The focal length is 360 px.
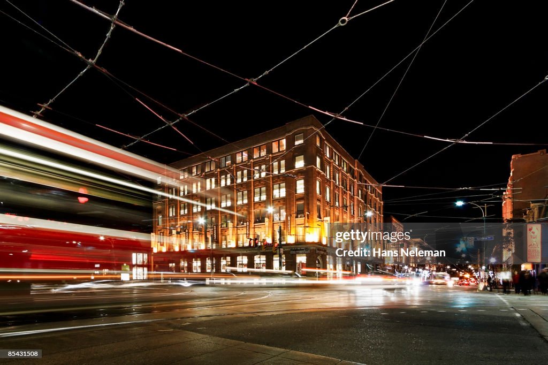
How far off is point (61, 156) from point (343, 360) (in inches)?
292

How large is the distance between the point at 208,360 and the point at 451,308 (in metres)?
10.2

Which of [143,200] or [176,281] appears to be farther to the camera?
[176,281]

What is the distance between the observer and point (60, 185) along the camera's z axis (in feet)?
27.4

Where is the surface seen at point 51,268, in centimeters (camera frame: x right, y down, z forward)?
(-551, 213, 902)

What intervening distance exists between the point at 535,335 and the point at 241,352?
18.7 ft

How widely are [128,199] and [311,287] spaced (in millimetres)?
24128

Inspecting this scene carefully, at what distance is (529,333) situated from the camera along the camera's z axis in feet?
23.6

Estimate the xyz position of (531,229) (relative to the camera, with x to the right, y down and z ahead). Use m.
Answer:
(21.14, 3.84, 29.86)

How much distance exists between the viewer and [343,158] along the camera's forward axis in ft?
199

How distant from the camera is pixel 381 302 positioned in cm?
1488

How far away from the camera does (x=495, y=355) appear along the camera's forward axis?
18.1 feet

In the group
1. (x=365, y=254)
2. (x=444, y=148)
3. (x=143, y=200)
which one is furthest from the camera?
(x=365, y=254)

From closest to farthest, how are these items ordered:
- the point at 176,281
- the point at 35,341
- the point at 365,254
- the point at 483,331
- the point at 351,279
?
the point at 35,341 < the point at 483,331 < the point at 176,281 < the point at 351,279 < the point at 365,254

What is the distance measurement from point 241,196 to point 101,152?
44916mm

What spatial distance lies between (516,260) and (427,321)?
132 ft

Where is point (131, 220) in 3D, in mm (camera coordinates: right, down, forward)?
(-4026, 1065, 10273)

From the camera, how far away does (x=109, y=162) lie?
30.7ft

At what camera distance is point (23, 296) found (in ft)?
30.3

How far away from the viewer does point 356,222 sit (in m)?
64.1

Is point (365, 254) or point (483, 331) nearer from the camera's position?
point (483, 331)

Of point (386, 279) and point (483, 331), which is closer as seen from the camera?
point (483, 331)

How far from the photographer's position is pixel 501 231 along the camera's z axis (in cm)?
4553
